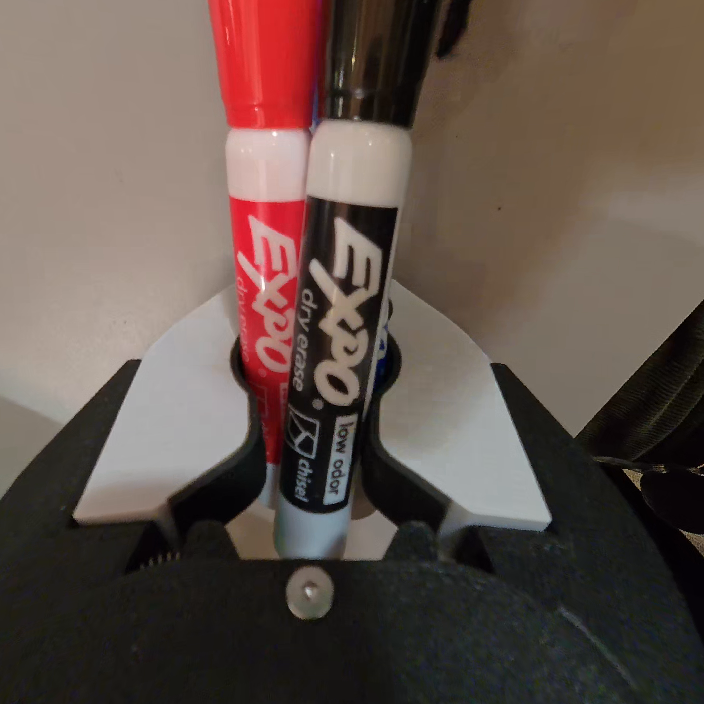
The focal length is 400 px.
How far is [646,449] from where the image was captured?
0.930 feet

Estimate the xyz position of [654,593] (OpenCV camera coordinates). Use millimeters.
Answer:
(40, 32, 61)

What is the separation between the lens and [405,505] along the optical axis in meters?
0.074

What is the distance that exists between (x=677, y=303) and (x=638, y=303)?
0.56 inches

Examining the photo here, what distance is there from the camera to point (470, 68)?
4.56 inches

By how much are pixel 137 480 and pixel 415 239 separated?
4.36 inches

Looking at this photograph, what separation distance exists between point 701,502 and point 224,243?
1.136 feet

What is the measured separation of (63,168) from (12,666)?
0.429ft

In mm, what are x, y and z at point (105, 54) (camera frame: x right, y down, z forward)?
(-72, -87, 104)

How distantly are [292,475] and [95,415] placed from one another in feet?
0.137

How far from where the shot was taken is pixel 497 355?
163mm

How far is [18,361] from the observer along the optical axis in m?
0.146

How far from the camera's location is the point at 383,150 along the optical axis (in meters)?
0.060

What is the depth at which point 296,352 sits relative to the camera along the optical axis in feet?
0.254

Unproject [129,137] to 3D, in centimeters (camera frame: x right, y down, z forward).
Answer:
(-7.0, -6.7, 11.5)

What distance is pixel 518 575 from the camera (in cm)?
6.1

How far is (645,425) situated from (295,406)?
267 millimetres

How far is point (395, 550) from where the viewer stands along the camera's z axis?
0.062m
